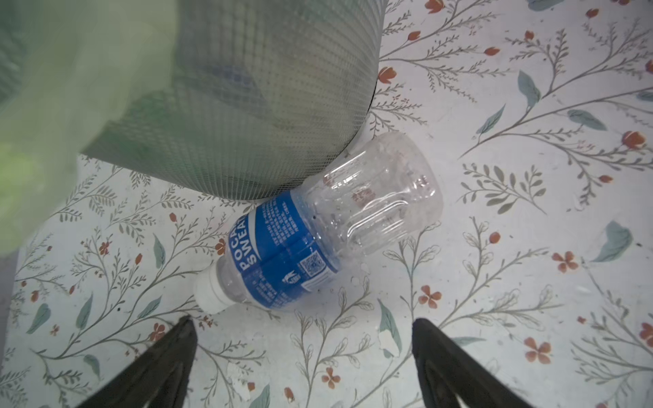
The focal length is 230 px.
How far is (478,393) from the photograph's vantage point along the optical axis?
61mm

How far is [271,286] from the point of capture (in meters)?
0.12

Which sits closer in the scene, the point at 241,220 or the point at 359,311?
the point at 241,220

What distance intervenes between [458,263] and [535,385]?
0.07 meters

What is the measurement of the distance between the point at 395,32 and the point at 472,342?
235mm

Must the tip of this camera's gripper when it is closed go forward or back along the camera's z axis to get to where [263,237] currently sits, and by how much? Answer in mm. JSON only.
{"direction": "forward", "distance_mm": 34}

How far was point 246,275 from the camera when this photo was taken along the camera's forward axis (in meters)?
0.12

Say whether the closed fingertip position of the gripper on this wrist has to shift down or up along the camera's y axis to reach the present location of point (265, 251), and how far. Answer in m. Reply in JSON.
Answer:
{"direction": "up", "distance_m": 0.025}

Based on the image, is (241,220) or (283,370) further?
(283,370)

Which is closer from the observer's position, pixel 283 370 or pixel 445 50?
pixel 283 370

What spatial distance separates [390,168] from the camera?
180 mm

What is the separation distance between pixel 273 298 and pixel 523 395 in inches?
6.10

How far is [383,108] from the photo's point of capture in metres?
0.19

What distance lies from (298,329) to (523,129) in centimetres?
21.3

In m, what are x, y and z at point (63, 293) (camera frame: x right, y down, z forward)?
(-0.260, 0.091, 0.240)

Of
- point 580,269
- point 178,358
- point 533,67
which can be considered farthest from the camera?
point 533,67

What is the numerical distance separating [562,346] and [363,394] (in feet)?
0.40

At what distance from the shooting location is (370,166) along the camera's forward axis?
18.4 centimetres

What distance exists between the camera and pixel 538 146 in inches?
6.20

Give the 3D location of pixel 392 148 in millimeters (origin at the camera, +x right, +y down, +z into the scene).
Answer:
(66, -40, 183)

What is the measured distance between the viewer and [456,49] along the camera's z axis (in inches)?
7.36

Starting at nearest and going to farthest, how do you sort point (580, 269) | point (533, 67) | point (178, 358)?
point (178, 358) < point (580, 269) < point (533, 67)

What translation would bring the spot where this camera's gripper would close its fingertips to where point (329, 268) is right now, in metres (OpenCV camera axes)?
(0.010, -0.016, 0.030)

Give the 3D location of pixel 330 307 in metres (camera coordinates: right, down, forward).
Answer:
(0.014, 0.073, 0.170)

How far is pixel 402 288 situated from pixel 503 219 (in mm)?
80

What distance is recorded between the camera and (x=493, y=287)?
0.482ft

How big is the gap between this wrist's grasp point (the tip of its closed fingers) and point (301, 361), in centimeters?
9.3
